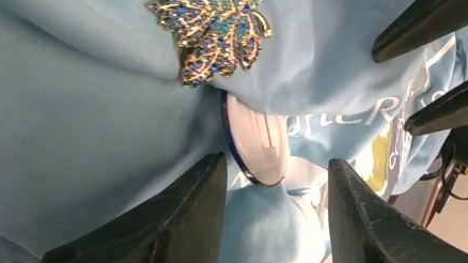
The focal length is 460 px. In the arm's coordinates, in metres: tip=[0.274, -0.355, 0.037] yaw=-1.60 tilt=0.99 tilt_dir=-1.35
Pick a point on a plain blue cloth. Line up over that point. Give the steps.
Plain blue cloth: pixel (25, 123)
Spot straight below the gripper: (265, 157)
Error right in the image ≈ -0.056 m
Error up in the image ≈ 0.045 m
Image right, in the arm's axes = (cos(yaw), sin(yaw)) = (cos(-1.60), sin(-1.60)) = (-0.029, -1.000)
Image up, in the arm's axes = (-sin(yaw), cos(yaw)) = (1.000, -0.029)
Move = error right × image right + error up × image up = -0.056 × (-0.029, -1.000) + 0.045 × (1.000, -0.029) = (0.047, 0.055) m
Goal = tip + move = (0.274, -0.355) + (0.047, 0.055) = (0.321, -0.300) m
Length of the move = √(0.047² + 0.055²) = 0.072 m
Lined up before the move (within 0.02 m)? 0.072 ≥ 0.02, so no
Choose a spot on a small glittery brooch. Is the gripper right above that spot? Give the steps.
Small glittery brooch: pixel (204, 8)
Spot straight below the gripper: (265, 157)
Error right in the image ≈ -0.007 m
Error up in the image ≈ 0.052 m
Image right, in the arm's axes = (cos(yaw), sin(yaw)) = (cos(-1.60), sin(-1.60)) = (-0.029, -1.000)
Image up, in the arm's axes = (-sin(yaw), cos(yaw)) = (1.000, -0.029)
Move = error right × image right + error up × image up = -0.007 × (-0.029, -1.000) + 0.052 × (1.000, -0.029) = (0.052, 0.005) m
Goal = tip + move = (0.274, -0.355) + (0.052, 0.005) = (0.326, -0.350) m
Length of the move = √(0.052² + 0.005²) = 0.052 m
Lined up (within 0.02 m)? 0.052 ≥ 0.02, so no
